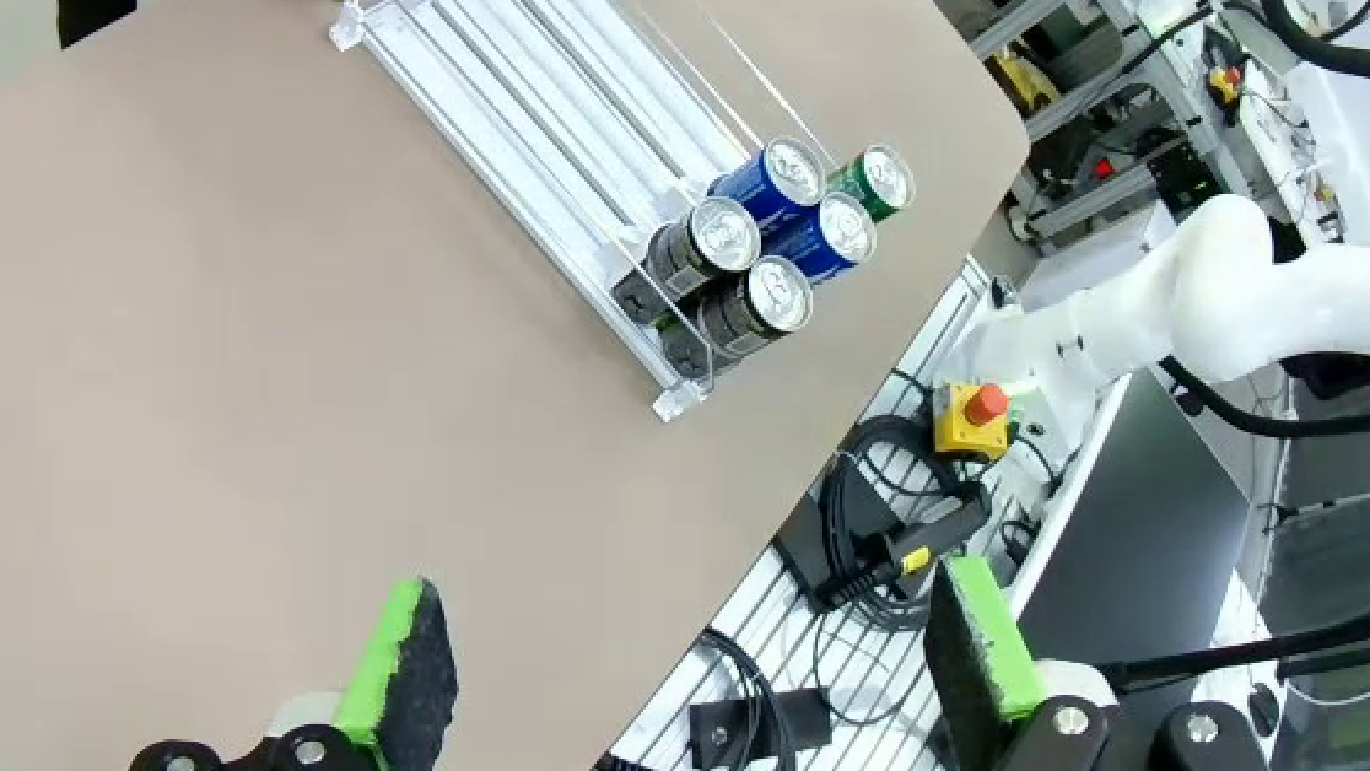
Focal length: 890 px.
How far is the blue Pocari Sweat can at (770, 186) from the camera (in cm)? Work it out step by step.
True span ~ 4.8 cm
Opposite edges: (751, 158), (792, 216)
Span in the image = sqrt((792 - 751)**2 + (216 - 158)**2) = 71 px
Depth = focal length * true span / span in the image = 890 * 4.8 / 71 = 60.2 cm
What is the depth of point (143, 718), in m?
0.419
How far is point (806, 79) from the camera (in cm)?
84.5
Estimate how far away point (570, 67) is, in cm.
69.6
